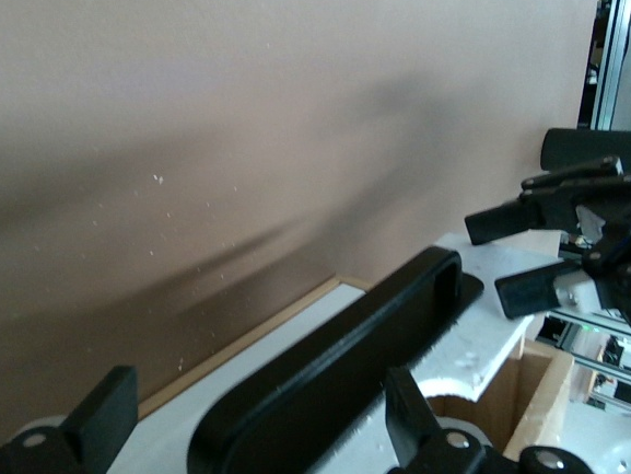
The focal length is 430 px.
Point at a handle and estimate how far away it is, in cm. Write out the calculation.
Position in the image: (341, 370)
Endpoints: (305, 337), (364, 416)
Span in the image = sqrt((364 - 305)^2 + (416 - 337)^2) = 99 px
Real span ≈ 4.3 cm
Distance from the camera = focal length * real span / span in the image = 430 * 4.3 / 99 = 18.7 cm
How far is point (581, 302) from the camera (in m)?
0.253
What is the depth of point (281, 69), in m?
0.320
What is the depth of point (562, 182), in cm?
32.6
